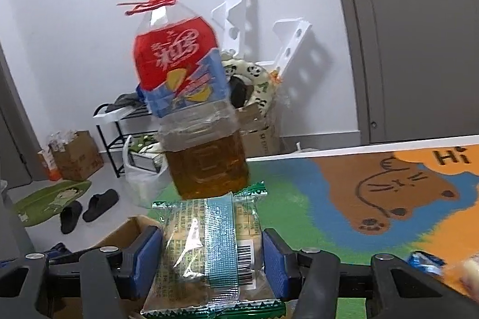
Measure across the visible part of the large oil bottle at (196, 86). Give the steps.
Physical size ≈ 9.9 cm
Edge pixels: (146, 99), (225, 79)
Apparent size = √((225 - 146)² + (99 - 79)²) = 81 px
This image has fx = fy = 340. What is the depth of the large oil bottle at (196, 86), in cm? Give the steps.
Depth = focal length · physical size / apparent size = 340 · 9.9 / 81 = 41.6 cm
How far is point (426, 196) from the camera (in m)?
0.346
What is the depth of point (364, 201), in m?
0.377
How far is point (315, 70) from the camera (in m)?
1.771
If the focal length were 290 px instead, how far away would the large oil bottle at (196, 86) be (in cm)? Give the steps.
Depth = focal length · physical size / apparent size = 290 · 9.9 / 81 = 35.4 cm
